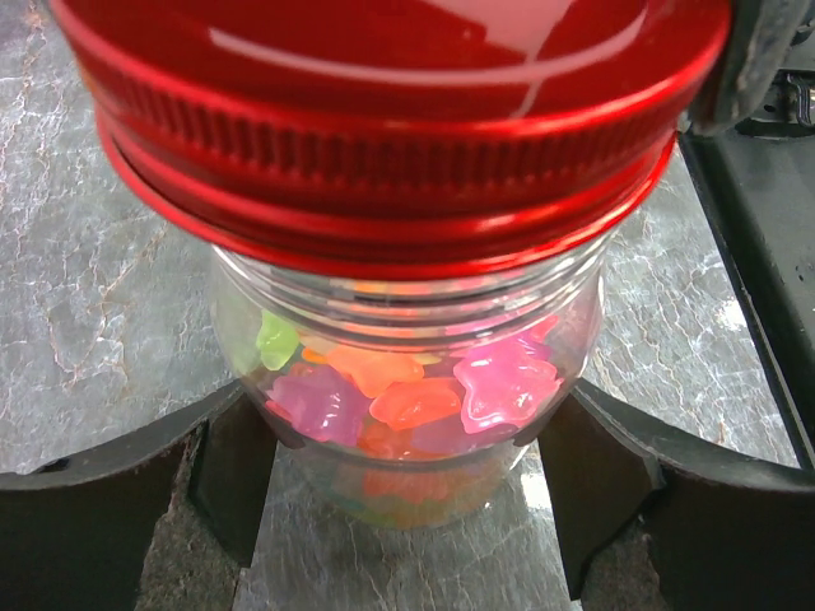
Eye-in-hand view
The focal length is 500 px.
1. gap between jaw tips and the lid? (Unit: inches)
approximately 4.3in
